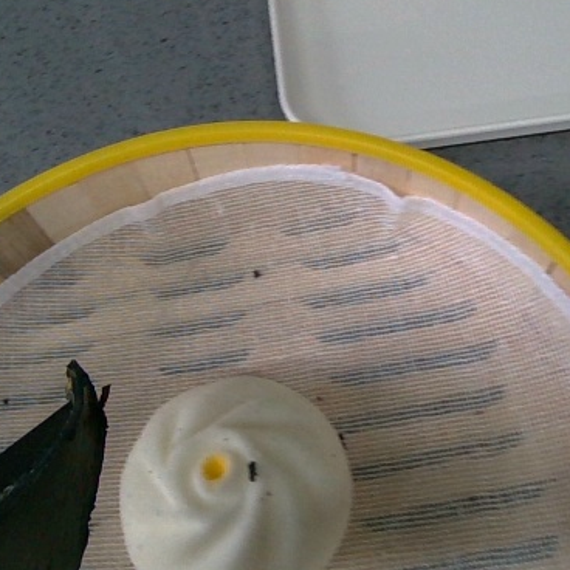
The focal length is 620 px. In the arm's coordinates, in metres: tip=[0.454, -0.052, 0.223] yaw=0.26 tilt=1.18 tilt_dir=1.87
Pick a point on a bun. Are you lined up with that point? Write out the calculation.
Bun: pixel (236, 499)
Going straight down, the gripper lands at: (356, 521)
Error right in the picture ≈ -0.026 m
Error up in the picture ≈ -0.001 m
Picture right, in the arm's axes = (cos(yaw), sin(yaw)) = (cos(0.26), sin(0.26)) = (0.966, 0.257)
Picture up, in the arm's axes = (-sin(yaw), cos(yaw)) = (-0.257, 0.966)
Move = error right · picture right + error up · picture up = -0.026 · (0.966, 0.257) + (-0.001) · (-0.257, 0.966) = (-0.025, -0.008) m
Goal = tip + move = (0.454, -0.052) + (-0.025, -0.008) = (0.429, -0.060) m
Length of the move = √((-0.025)² + (-0.008)²) = 0.026 m
Lined up (within 0.02 m)? 0.026 ≥ 0.02, so no
